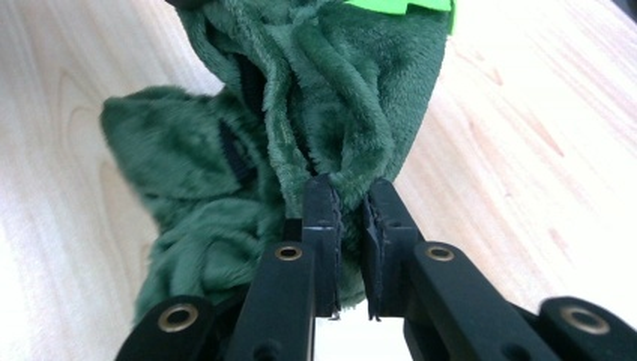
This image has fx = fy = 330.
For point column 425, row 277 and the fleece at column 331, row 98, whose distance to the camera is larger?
The fleece at column 331, row 98
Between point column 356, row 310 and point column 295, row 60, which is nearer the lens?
Point column 295, row 60
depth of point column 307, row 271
Around 6.7cm
